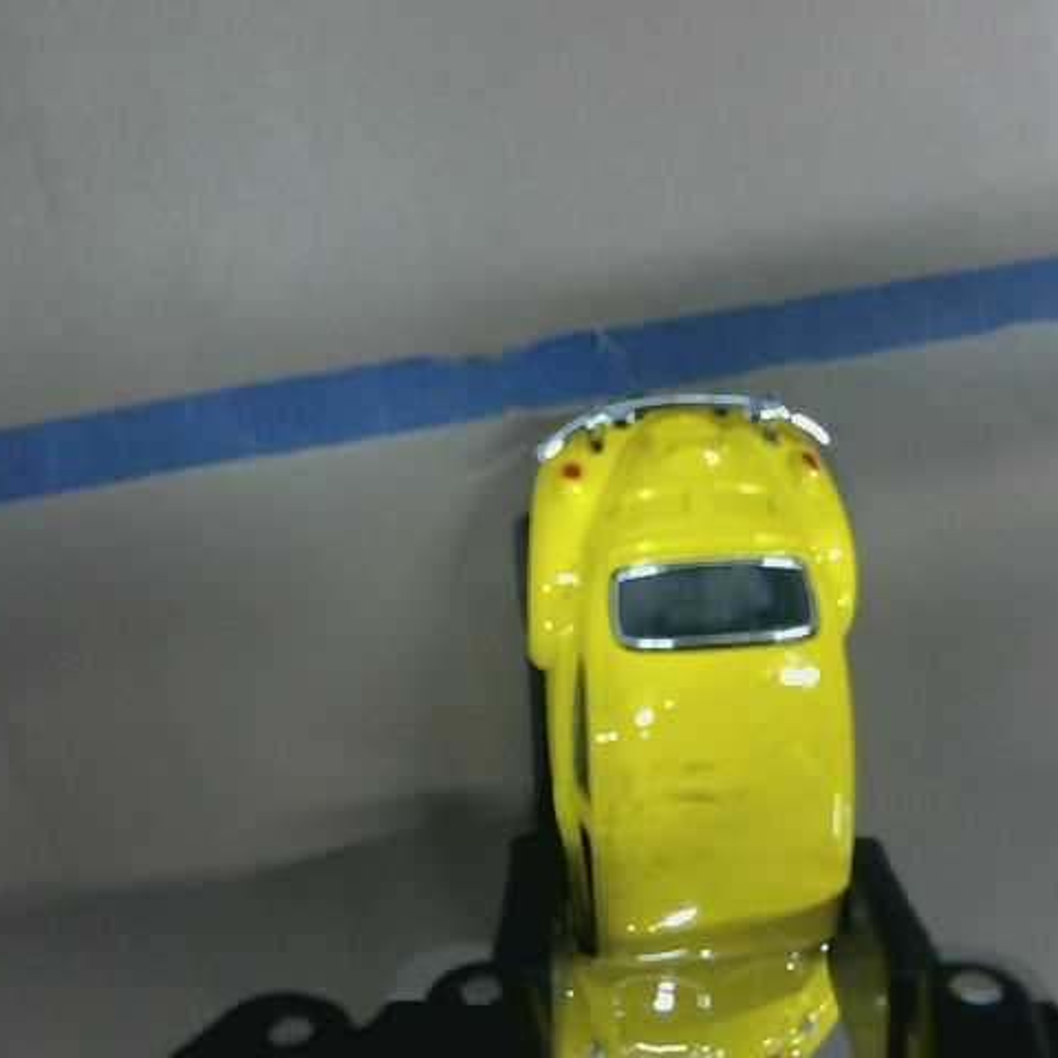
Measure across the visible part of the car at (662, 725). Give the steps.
True size ≈ 4.1 cm
Opposite edges: (545, 725), (851, 725)
Apparent size = 851 - 545 = 306 px
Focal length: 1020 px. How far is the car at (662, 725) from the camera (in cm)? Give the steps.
Distance from the camera = focal length * true size / apparent size = 1020 * 4.1 / 306 = 13.7 cm
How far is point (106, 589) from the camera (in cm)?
14.9
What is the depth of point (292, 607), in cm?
15.4
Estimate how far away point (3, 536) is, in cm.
14.5
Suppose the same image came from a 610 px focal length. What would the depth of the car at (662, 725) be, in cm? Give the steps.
Distance from the camera = focal length * true size / apparent size = 610 * 4.1 / 306 = 8.2 cm
